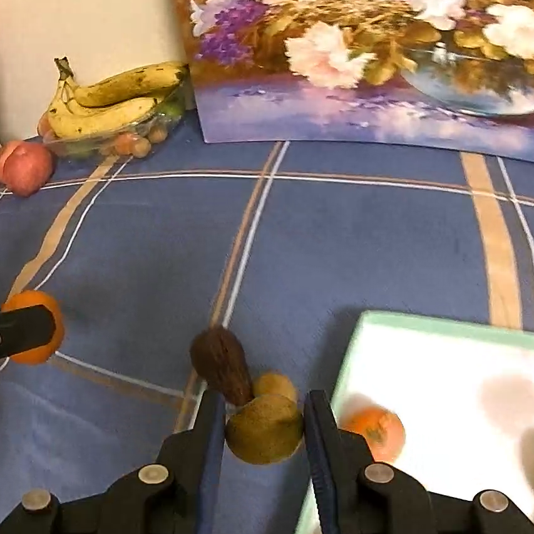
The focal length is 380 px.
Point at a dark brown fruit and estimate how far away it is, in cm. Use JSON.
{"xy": [221, 359], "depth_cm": 23.6}
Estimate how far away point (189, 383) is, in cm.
25.7
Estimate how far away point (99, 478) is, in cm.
22.5
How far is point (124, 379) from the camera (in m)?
0.267
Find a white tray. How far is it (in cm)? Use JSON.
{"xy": [513, 368], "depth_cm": 21.3}
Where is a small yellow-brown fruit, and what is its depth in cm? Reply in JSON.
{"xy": [276, 384], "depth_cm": 22.4}
